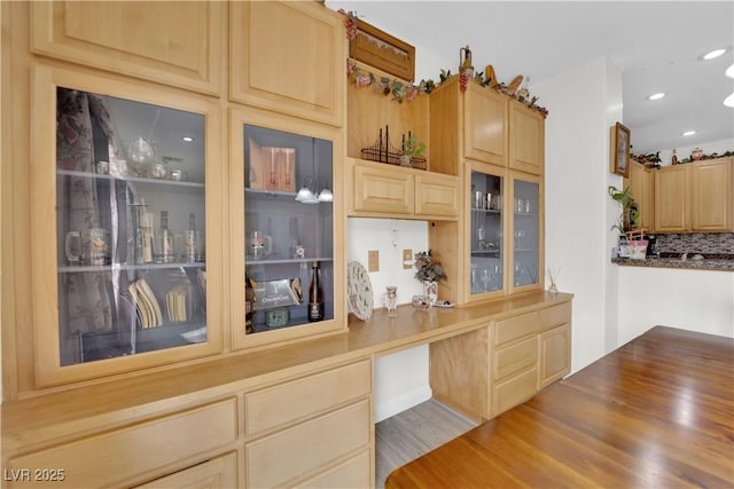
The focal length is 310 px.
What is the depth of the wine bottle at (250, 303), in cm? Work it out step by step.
Opposite edges: (247, 273), (247, 333)
True size ≈ 28.2 cm
Size in pixels = 333 - 273 = 60 px
Depth = focal length * true size / size in pixels = 310 * 28.2 / 60 = 145.7 cm
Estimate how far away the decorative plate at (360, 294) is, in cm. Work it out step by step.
Opposite edges: (358, 261), (360, 320)
True size ≈ 36.6 cm
Size in pixels = sqrt((360 - 358)^2 + (320 - 261)^2) = 59 px
Depth = focal length * true size / size in pixels = 310 * 36.6 / 59 = 192.3 cm
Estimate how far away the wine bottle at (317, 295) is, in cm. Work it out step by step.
Opposite edges: (316, 261), (316, 322)
True size ≈ 32.6 cm
Size in pixels = 322 - 261 = 61 px
Depth = focal length * true size / size in pixels = 310 * 32.6 / 61 = 165.7 cm
